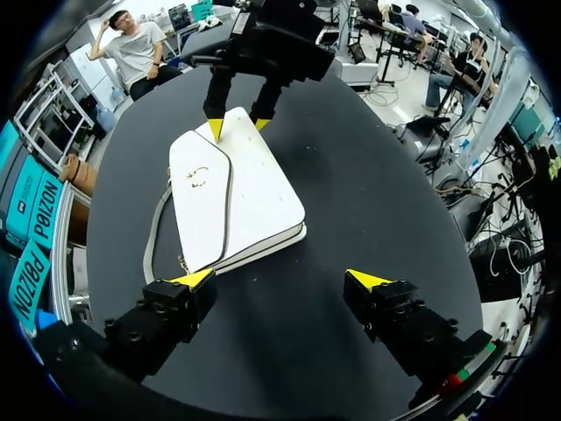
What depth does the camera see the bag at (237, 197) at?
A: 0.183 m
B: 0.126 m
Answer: A
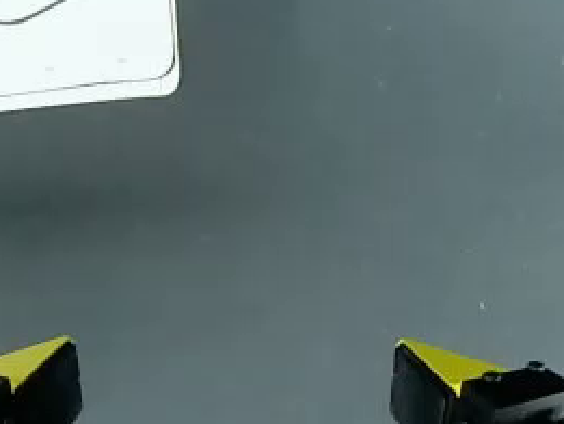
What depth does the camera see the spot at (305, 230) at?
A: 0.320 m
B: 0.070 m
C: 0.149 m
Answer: A
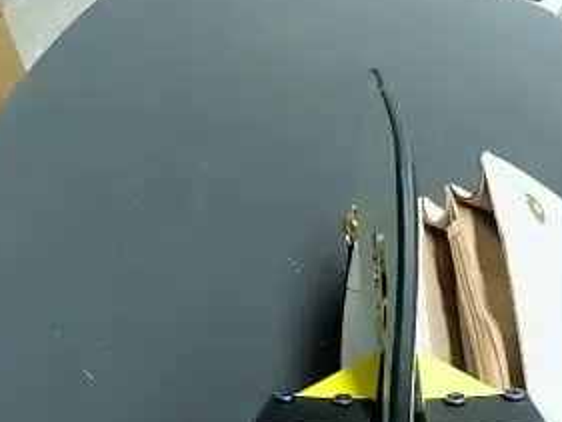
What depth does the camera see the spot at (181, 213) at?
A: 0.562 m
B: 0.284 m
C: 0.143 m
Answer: B
